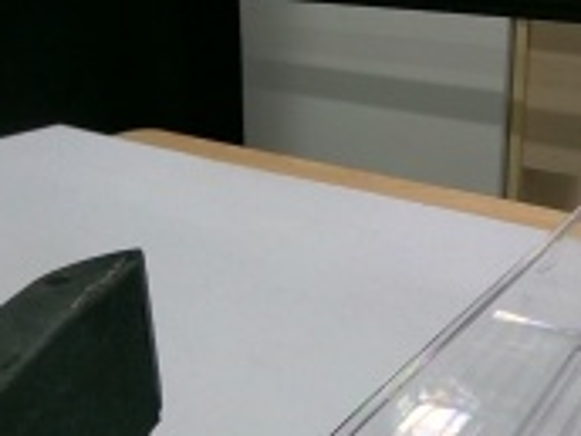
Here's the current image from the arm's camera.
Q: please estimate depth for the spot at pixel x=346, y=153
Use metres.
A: around 1.84 metres
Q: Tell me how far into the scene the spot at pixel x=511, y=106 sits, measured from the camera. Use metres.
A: around 1.51 metres
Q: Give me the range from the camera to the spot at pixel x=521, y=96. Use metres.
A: around 1.51 metres
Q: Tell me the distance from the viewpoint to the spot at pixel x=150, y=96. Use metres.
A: around 1.69 metres
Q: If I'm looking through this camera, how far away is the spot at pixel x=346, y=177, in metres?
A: around 0.64 metres
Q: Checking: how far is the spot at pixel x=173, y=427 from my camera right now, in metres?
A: around 0.29 metres
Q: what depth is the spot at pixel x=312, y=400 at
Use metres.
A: around 0.30 metres
